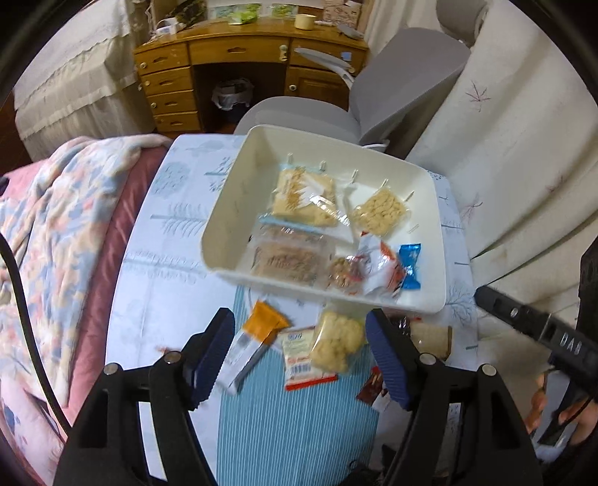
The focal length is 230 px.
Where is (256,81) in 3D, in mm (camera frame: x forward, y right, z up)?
(1217, -280, 1156)

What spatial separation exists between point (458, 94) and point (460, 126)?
0.07 metres

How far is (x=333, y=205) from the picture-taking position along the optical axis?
1.102 feet

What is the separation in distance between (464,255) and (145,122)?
5.517 ft

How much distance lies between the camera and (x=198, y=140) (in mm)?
414

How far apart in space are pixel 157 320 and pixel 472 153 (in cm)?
67.4

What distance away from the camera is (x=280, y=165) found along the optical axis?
39.3 centimetres

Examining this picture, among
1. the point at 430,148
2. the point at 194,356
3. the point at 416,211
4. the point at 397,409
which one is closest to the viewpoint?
the point at 194,356

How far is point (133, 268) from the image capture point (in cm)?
30.3

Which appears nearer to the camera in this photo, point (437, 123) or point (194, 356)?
point (194, 356)

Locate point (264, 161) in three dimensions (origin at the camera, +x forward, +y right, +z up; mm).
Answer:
(386, -60, 165)

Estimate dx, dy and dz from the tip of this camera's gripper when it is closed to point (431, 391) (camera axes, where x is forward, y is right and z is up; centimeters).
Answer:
(-7.3, 4.5, -1.2)

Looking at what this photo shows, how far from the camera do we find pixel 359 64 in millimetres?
752

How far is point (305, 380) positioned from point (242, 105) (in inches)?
59.71

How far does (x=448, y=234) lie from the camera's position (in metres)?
0.40

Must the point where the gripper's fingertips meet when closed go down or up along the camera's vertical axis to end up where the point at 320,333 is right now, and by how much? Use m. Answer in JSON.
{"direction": "down", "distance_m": 0.062}

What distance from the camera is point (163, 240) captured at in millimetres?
327

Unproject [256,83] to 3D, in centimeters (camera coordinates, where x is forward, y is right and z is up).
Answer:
(122.9, -28.1, 114.7)

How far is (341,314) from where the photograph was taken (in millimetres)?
276

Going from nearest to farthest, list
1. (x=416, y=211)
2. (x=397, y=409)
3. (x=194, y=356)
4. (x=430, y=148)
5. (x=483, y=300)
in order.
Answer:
(x=194, y=356) → (x=483, y=300) → (x=397, y=409) → (x=416, y=211) → (x=430, y=148)

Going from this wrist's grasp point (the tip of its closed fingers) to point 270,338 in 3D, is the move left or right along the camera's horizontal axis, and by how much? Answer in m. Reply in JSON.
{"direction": "left", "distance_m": 0.035}

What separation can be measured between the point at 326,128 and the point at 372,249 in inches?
11.72

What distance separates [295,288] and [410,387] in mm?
184

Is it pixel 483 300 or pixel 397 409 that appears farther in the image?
pixel 397 409

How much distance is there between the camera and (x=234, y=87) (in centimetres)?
118.7

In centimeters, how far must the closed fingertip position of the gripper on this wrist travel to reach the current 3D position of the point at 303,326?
18.9
